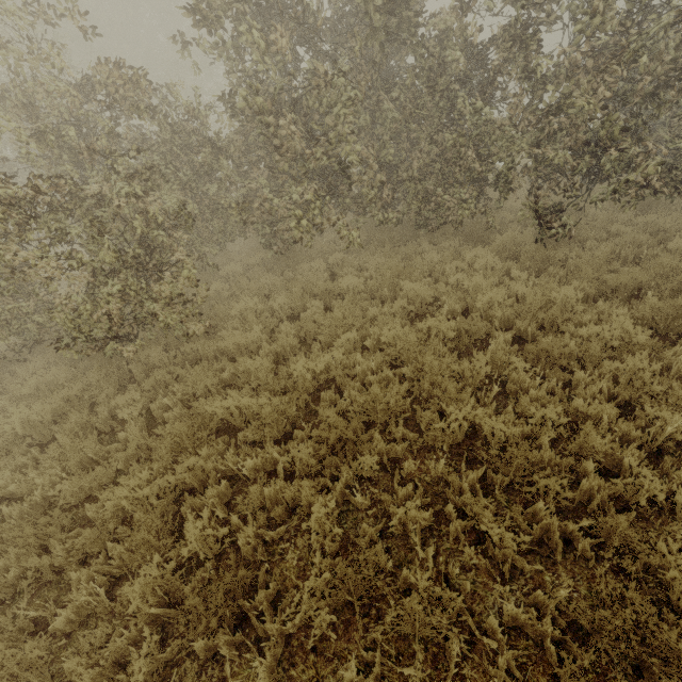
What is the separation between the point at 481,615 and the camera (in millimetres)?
3092

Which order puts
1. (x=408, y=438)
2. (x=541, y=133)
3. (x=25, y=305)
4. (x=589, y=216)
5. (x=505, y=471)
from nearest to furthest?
(x=505, y=471) → (x=408, y=438) → (x=25, y=305) → (x=541, y=133) → (x=589, y=216)

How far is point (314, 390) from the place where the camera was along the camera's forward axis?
575 cm

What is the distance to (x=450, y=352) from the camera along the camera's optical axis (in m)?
5.84

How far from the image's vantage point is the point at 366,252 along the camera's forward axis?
9.27 meters

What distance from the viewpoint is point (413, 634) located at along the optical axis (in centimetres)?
306

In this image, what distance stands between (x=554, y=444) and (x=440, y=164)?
22.8 ft

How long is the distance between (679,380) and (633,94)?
15.8ft

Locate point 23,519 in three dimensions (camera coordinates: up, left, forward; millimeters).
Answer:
(-2327, 4133, 4445)

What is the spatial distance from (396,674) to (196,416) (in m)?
3.98

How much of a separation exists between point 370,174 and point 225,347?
4704 mm

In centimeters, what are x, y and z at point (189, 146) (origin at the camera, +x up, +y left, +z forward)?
(452, 353, 793)

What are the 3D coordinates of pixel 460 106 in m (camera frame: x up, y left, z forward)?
(4.65, -2.37, 6.75)

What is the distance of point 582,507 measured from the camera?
3666 mm

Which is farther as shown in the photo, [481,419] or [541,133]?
[541,133]

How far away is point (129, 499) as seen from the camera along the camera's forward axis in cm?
407

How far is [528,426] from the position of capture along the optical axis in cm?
423

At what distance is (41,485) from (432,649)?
525cm

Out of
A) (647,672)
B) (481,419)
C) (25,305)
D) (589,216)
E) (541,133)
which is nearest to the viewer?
(647,672)

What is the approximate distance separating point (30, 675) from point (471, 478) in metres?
4.40

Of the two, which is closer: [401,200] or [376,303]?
[376,303]

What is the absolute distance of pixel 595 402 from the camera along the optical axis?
4285mm

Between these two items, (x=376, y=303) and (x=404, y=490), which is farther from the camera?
(x=376, y=303)
